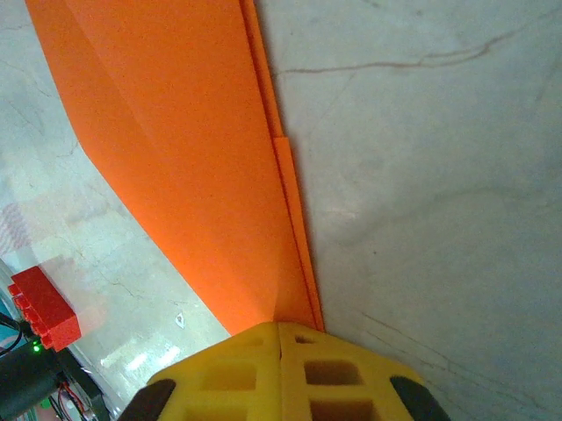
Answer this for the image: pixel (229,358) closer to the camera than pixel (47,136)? Yes.
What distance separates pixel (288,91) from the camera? About 54 mm.
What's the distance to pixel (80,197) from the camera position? About 149 mm.
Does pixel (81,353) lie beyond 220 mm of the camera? Yes.
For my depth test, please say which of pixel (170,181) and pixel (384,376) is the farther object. Pixel (170,181).
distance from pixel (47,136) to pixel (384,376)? About 155 mm.
